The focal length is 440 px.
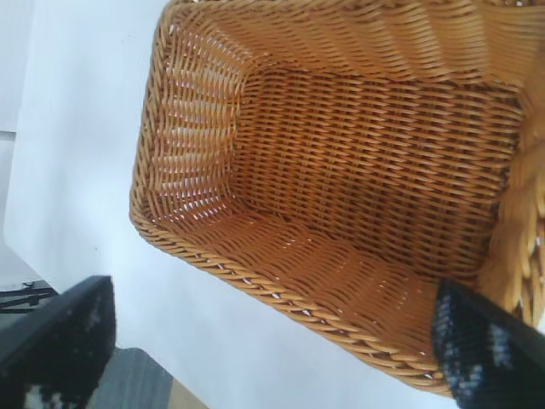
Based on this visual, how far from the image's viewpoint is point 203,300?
0.416 metres

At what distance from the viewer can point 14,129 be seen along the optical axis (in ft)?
2.232

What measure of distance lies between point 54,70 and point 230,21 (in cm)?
40.8

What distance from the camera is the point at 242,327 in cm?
38.4

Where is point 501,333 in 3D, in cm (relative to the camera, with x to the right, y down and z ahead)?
(4.7, 2.9, 9.1)

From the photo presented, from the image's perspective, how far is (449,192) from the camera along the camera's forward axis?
0.279 m

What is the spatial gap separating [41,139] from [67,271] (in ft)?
0.639

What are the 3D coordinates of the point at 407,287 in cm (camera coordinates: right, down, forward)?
(8.3, 5.9, 27.6)

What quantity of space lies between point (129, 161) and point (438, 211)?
349mm

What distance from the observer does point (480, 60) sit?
25.1 centimetres

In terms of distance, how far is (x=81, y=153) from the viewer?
1.832 ft

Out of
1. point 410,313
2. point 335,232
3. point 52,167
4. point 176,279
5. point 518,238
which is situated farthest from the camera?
point 52,167

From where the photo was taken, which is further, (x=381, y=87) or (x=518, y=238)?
(x=381, y=87)

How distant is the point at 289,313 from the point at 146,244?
27.1 cm

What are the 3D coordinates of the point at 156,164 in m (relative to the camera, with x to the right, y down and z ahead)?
(-0.096, -0.024, 0.351)

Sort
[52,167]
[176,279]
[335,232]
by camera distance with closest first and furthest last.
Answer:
1. [335,232]
2. [176,279]
3. [52,167]

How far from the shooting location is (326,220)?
333 millimetres

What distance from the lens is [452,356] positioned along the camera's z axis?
11.1 centimetres

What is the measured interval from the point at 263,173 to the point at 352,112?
0.092 meters

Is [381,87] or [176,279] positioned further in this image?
[176,279]

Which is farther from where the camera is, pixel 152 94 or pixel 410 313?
pixel 152 94

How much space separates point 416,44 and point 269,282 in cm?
16.5

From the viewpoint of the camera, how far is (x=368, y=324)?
0.764ft
